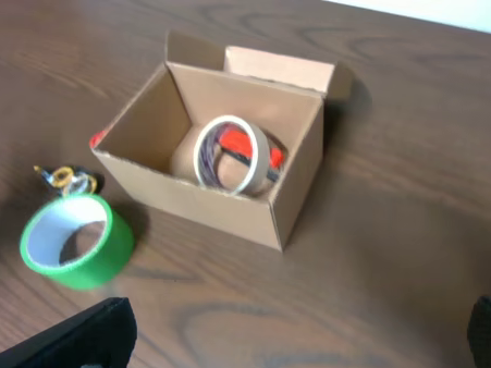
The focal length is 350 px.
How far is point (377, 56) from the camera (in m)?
0.546
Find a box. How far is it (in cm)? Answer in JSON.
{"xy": [213, 81], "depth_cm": 39.7}
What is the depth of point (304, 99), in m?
0.363
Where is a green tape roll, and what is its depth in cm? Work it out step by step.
Position in the image: (74, 211)
Edges: (41, 207), (111, 278)
Size in pixels = sqrt((111 - 41)^2 + (278 - 207)^2) = 100 px
Actual size: about 10.1 cm
Depth = focal length * actual size / size in pixels = 350 * 10.1 / 100 = 35.4 cm
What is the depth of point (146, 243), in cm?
39.2
